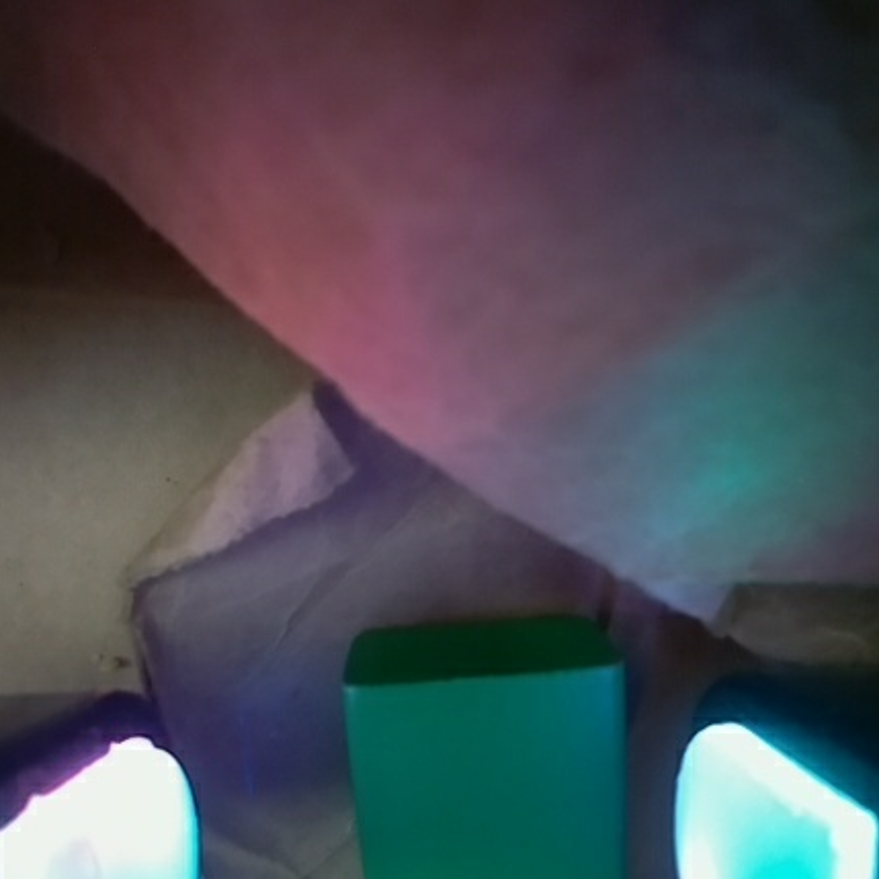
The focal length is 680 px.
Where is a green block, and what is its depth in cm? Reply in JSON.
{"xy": [484, 728], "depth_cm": 6.8}
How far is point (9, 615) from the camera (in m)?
0.085
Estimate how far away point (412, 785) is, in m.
0.069
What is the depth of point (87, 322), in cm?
8.7
